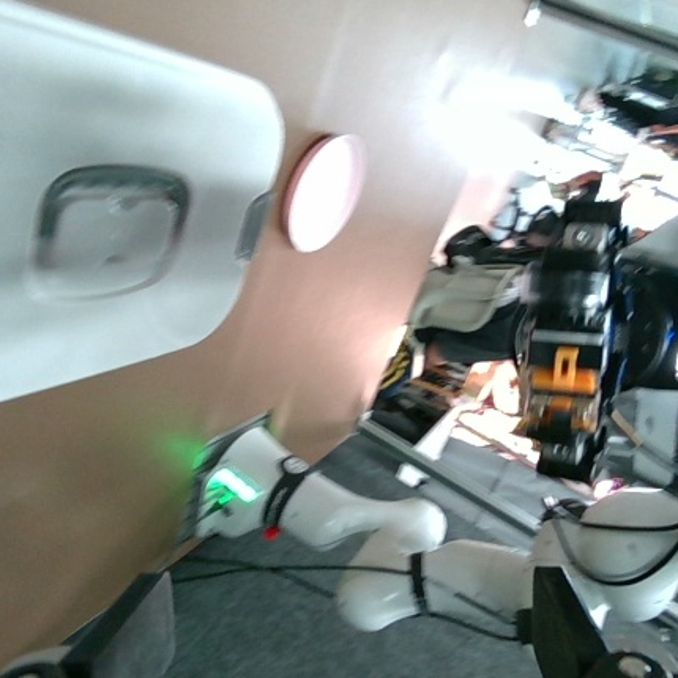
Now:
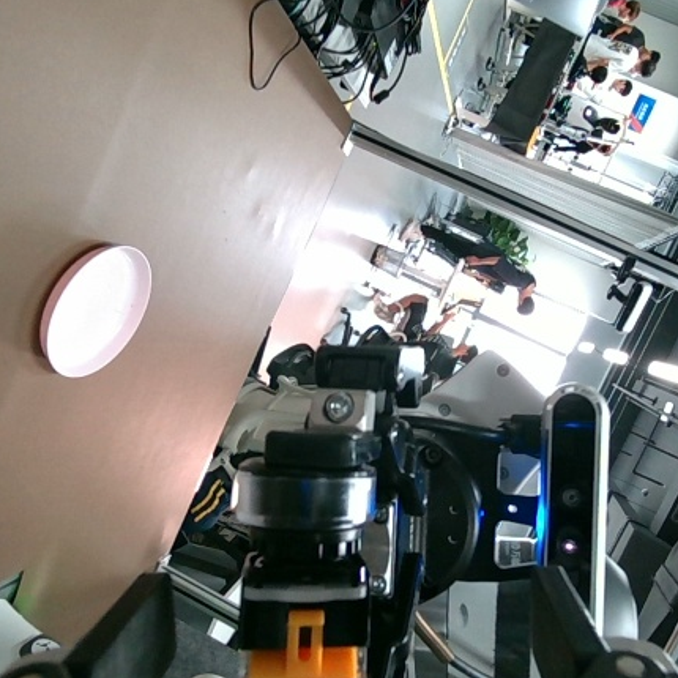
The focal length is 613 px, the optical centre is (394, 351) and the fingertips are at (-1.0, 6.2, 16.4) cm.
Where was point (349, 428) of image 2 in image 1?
[590, 250]
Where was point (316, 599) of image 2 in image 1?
[574, 342]
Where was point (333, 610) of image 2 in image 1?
[583, 350]
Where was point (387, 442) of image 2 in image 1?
[612, 263]
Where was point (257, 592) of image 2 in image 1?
[540, 334]
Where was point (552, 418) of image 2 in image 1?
out of view
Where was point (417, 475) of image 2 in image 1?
[626, 293]
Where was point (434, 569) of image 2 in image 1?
[630, 370]
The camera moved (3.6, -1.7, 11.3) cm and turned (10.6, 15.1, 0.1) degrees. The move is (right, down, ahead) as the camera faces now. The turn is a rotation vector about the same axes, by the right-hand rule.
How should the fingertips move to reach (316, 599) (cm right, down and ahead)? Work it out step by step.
In image 1: (574, 342)
Lens distortion: small
Corrected for the turn = (574, 342) rotated by (-10.6, -15.1, -0.1) degrees = (408, 455)
Parallax in y = 455 - 599 = -144 px
Pixels from centre = 455 - 351 = 104 px
Depth = (focal length · move down - pixels from centre · move ahead) / parallax = (613 · (-1.7) - 104 · 11.3) / (-144) = (-1042.1 - 1175.2) / (-144) = -2217.3 / (-144) = 15.4 cm
Right of the camera = (x - centre x) · depth / focal length = (316 - 394) · 15.4 / 613 = -2.0 cm
Down from the camera = (y - centre y) · depth / focal length = (599 - 351) · 15.4 / 613 = 6.2 cm
From the fingertips = (right, down, depth) - fingertips = (-2.0, 6.2, 15.4) - (-1.0, 6.2, 16.4) = (-1.0, 0.0, -1.0) cm
Between the fingers? yes
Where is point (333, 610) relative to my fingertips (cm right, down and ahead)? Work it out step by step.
In image 1: (583, 350)
Lens distortion: small
Corrected for the turn = (583, 350) rotated by (-10.6, -15.1, -0.1) degrees = (417, 463)
Parallax in y = 463 - 610 = -147 px
Pixels from centre = 463 - 351 = 112 px
Depth = (focal length · move down - pixels from centre · move ahead) / parallax = (613 · (-1.7) - 112 · 11.3) / (-147) = (-1042.1 - 1265.6) / (-147) = -2307.7 / (-147) = 15.7 cm
Right of the camera = (x - centre x) · depth / focal length = (333 - 394) · 15.7 / 613 = -1.6 cm
Down from the camera = (y - centre y) · depth / focal length = (610 - 351) · 15.7 / 613 = 6.6 cm
From the fingertips = (right, down, depth) - fingertips = (-1.6, 6.6, 15.7) - (-1.0, 6.2, 16.4) = (-0.6, 0.4, -0.7) cm
Between the fingers? yes
